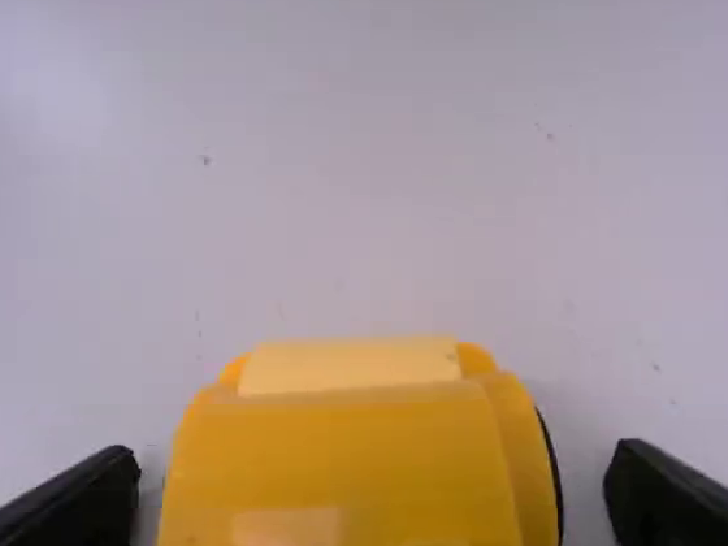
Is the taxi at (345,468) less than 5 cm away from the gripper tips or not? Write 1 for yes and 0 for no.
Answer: 1
